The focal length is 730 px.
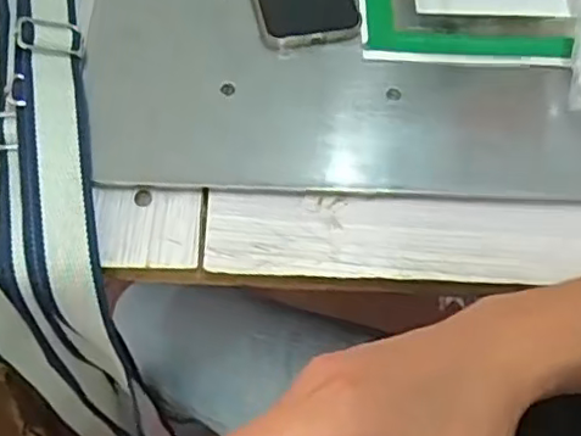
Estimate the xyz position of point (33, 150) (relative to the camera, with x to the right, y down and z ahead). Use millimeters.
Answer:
(-163, -43, 450)

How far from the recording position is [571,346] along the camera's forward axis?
332 millimetres

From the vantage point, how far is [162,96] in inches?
19.12

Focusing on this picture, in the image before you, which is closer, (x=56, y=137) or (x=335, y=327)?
(x=56, y=137)

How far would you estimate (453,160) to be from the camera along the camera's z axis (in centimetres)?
48.3

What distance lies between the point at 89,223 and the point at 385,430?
231 millimetres

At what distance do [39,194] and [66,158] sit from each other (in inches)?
1.09

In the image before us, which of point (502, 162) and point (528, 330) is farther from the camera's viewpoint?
point (502, 162)

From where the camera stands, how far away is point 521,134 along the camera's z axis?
1.641ft

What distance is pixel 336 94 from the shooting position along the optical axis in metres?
0.49

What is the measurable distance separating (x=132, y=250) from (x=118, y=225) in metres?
0.02

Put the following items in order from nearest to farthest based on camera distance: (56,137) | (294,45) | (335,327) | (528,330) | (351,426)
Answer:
(351,426), (528,330), (56,137), (294,45), (335,327)

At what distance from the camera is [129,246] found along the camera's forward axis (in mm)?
443

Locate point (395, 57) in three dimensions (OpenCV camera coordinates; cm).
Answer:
(7.3, -11.2, 51.4)

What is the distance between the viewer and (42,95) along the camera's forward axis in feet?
1.50

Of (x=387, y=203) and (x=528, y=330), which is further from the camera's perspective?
(x=387, y=203)

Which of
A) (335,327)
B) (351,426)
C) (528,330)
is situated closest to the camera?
(351,426)

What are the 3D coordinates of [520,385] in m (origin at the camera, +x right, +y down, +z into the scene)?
(0.099, 0.072, 0.322)

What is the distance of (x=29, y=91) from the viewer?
457 mm

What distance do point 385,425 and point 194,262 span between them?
18.5 centimetres

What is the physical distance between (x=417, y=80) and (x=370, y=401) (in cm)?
28.0

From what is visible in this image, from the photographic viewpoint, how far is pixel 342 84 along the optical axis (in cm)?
49.8

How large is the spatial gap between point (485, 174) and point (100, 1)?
29.1 cm
